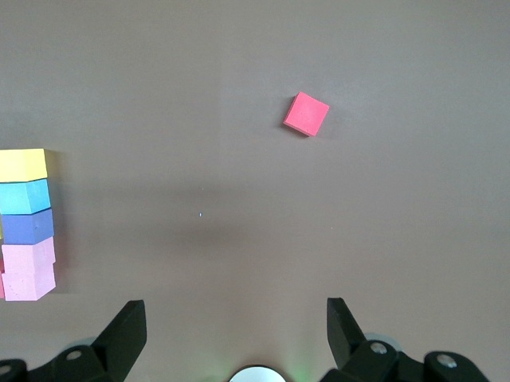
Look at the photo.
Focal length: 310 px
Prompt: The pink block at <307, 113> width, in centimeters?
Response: 6.2

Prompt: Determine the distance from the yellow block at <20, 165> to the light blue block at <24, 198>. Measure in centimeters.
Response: 6.4

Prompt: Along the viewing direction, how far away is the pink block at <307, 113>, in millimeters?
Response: 553

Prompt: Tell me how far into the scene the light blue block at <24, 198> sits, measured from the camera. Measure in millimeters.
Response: 583

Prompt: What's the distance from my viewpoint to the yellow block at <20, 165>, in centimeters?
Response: 57.4

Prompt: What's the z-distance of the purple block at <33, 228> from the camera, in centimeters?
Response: 59.4

